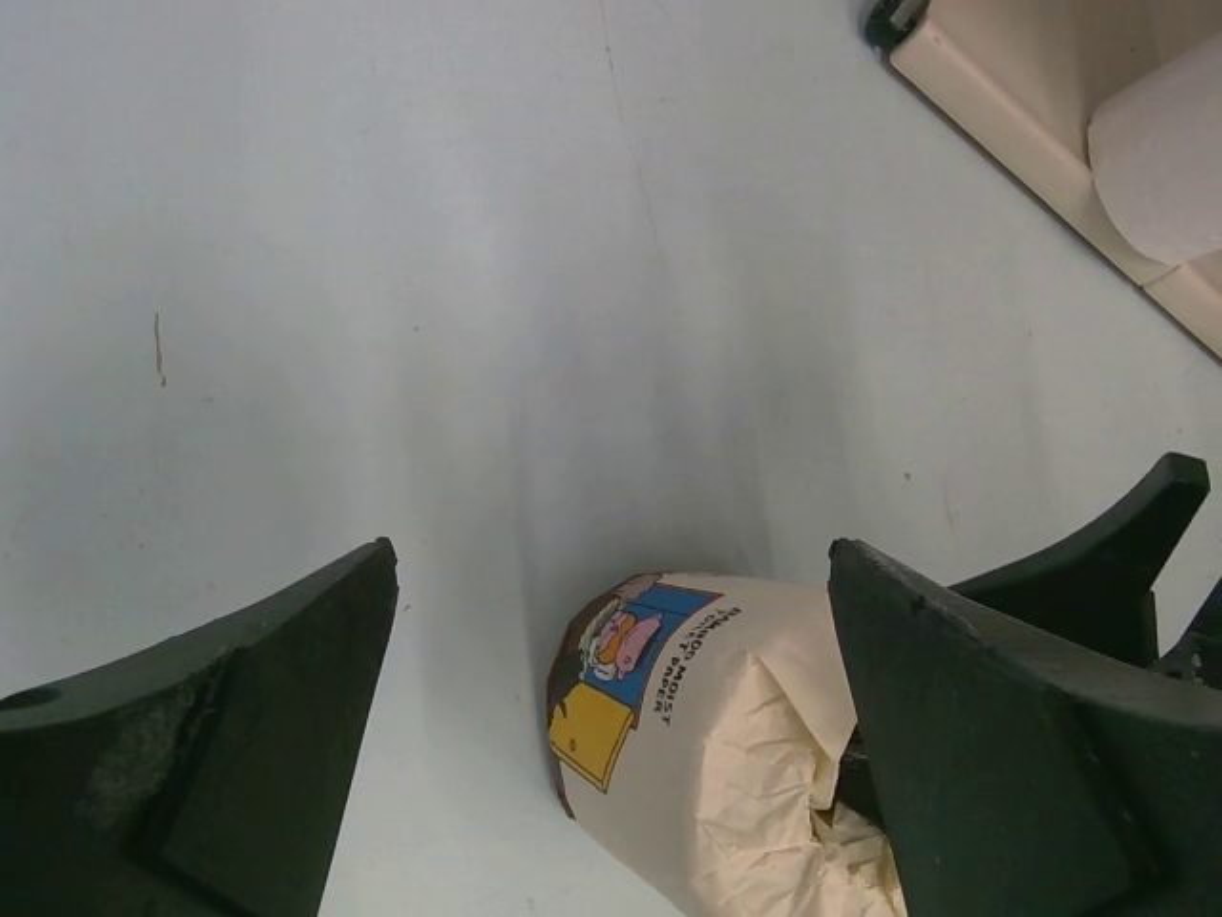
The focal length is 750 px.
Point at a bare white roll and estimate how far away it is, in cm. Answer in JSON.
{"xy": [1156, 134], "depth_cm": 40.3}
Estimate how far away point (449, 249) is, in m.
0.30
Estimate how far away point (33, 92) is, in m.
0.24
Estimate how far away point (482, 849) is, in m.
0.28
